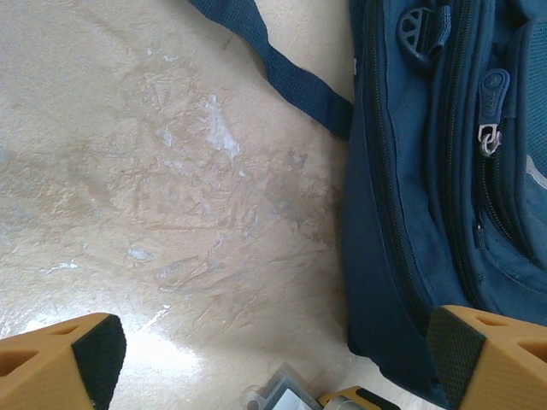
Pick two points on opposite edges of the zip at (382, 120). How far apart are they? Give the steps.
Real span ≈ 15.7 cm
Edges: (368, 24), (409, 298)
Span in the image = √((409 - 368)² + (298 - 24)²) = 277 px
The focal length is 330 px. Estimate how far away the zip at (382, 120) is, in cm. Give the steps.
Distance from the camera = focal length × real span / span in the image = 330 × 15.7 / 277 = 18.7 cm
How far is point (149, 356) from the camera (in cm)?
17.7
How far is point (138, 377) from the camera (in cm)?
17.5
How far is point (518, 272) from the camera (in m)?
0.184
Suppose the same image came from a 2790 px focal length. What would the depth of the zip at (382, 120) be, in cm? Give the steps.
Distance from the camera = focal length × real span / span in the image = 2790 × 15.7 / 277 = 158.1 cm
